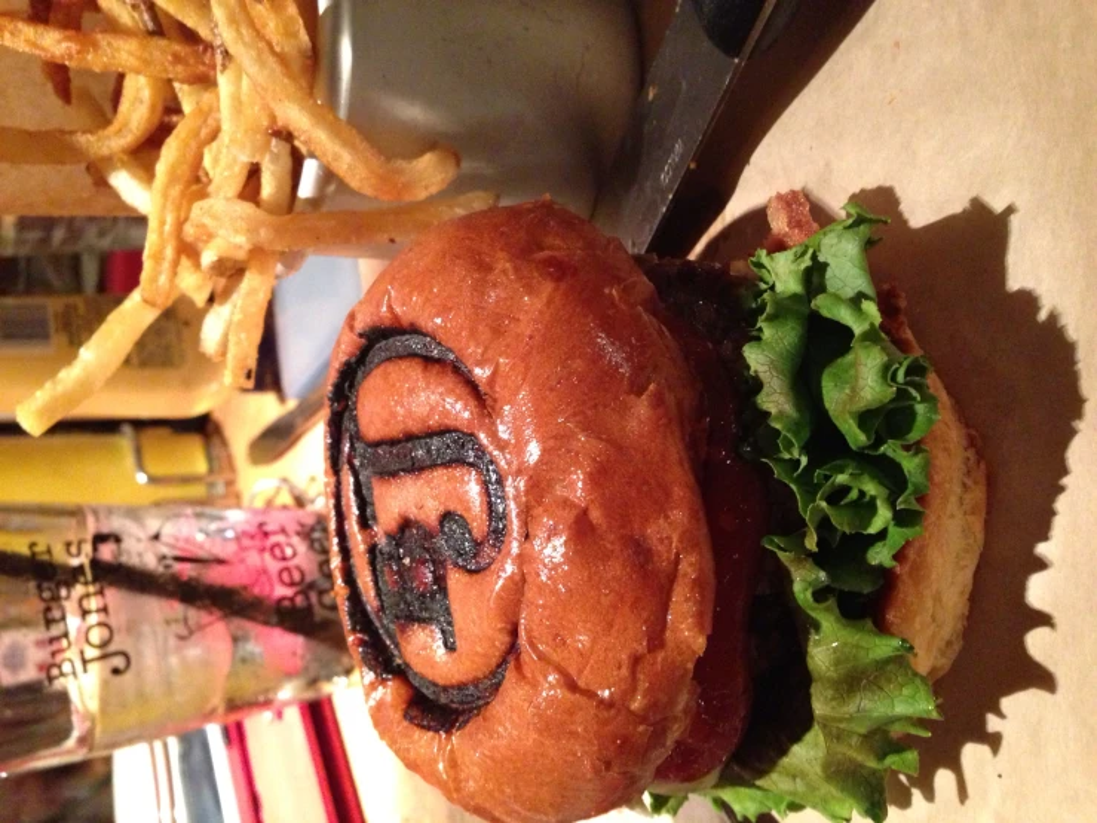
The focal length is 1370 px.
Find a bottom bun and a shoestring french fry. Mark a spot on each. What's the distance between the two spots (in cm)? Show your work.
Bottom bun: at (943, 535), depth ≈ 24.4 cm
Shoestring french fry: at (322, 225), depth ≈ 29.4 cm
Difference across the image ≈ 13.4 cm
Depth difference = 29.4 - 24.4 = 5.0 cm
Distance = sqrt(difference across the image^2 + depth difference^2) = sqrt(13.4^2 + 5.0^2) = 14.3 cm
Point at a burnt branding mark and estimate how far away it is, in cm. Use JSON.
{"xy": [416, 542], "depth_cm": 26.8}
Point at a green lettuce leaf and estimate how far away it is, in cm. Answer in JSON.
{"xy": [839, 538], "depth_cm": 24.0}
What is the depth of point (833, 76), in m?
0.287
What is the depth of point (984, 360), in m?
0.254
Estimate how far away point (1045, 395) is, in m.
0.244
